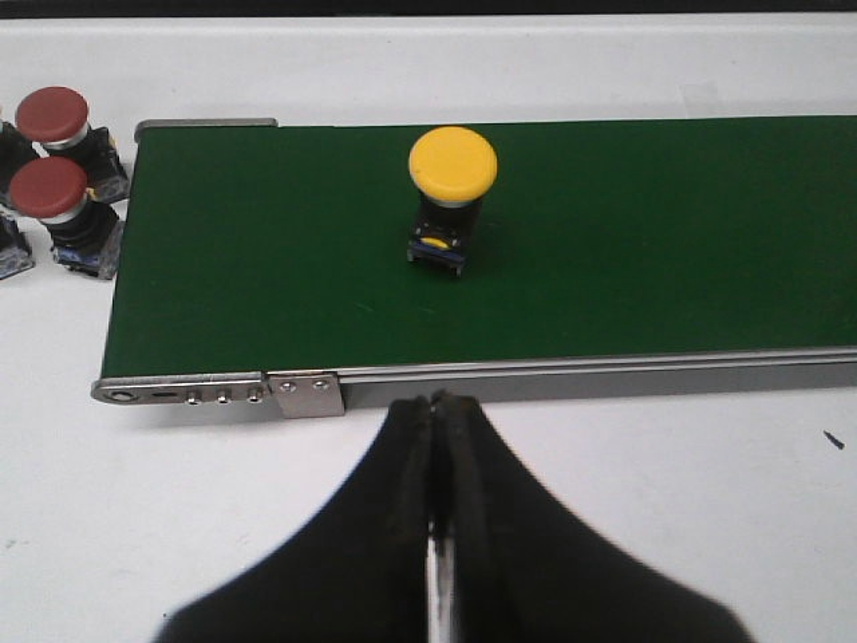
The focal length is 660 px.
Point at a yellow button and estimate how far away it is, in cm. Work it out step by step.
Pixel: (453, 161)
Endpoints: (409, 164), (496, 164)
Apparent size = 496 - 409 = 87 px
True size ~ 3.8 cm
Depth = focal length * true size / apparent size = 660 * 3.8 / 87 = 28.8 cm
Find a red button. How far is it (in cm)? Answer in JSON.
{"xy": [51, 114], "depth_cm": 36.3}
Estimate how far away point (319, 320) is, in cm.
32.5
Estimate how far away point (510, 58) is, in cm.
50.2
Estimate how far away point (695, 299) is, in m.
0.340
